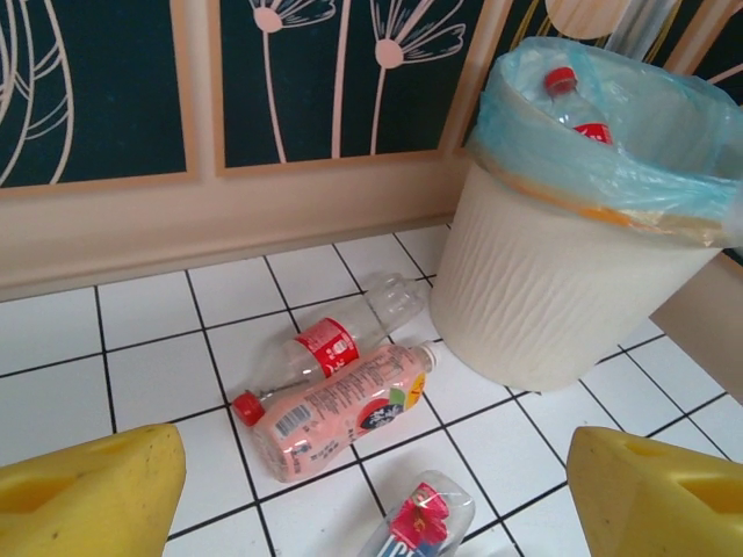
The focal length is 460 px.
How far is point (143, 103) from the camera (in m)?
0.453
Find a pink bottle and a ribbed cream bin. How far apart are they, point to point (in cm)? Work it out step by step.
Pink bottle: pixel (310, 424), depth ≈ 38.8 cm
Ribbed cream bin: pixel (540, 289), depth ≈ 42.1 cm
Gap in the image plane ≈ 23.6 cm
Depth gap = 42.1 − 38.8 = 3.3 cm
Distance = √(gap in the image plane² + depth gap²) = √(23.6² + 3.3²) = 23.8 cm
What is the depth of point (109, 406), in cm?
43.0
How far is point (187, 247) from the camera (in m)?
0.598
